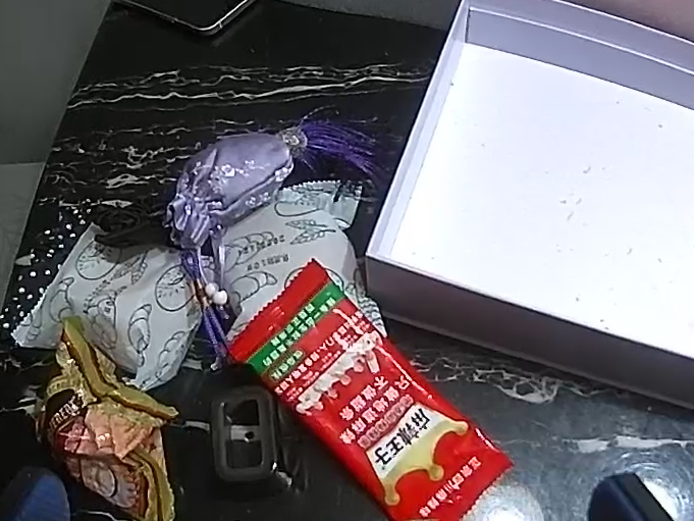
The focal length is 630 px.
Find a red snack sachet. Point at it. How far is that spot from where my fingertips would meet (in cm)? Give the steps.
Where the fingertips would meet: pixel (334, 448), depth ≈ 12.9 cm
Red snack sachet: pixel (368, 433), depth ≈ 31.6 cm
Forward = object depth − fingertip depth = 31.6 − 12.9 = 18.7 cm
Right of the fingertips ≈ 1.9 cm
Down from the fingertips ≈ 4.5 cm
Distance = √(forward² + right² + down²) = √(18.7² + 1.9² + 4.5²) = 19.3 cm
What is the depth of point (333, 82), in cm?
45.8
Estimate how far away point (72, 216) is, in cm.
38.9
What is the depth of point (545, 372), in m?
0.342
